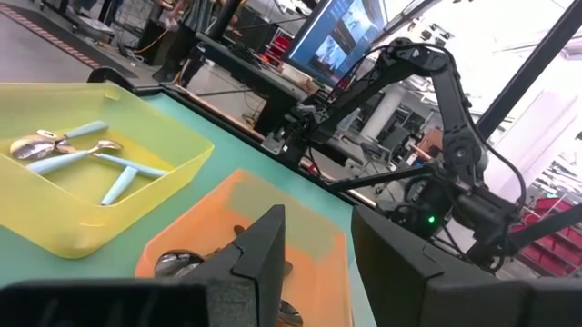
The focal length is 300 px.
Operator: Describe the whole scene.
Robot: A yellow bin and an orange bin sit on a pale green tabletop, and both have utensils inside. Black gripper fingers reach in from the bottom edge, and a black robot arm stands on the right. Behind the table is a cluttered workspace with a lit screen.
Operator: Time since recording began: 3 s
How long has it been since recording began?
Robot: 3 seconds
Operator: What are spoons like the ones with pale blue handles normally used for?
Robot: They are normally used for eating or stirring food.
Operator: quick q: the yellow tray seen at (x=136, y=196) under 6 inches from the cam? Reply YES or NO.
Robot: NO.
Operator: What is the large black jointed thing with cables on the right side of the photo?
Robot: A robot arm
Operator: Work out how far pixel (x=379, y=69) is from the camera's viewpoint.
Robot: 24.9 inches.
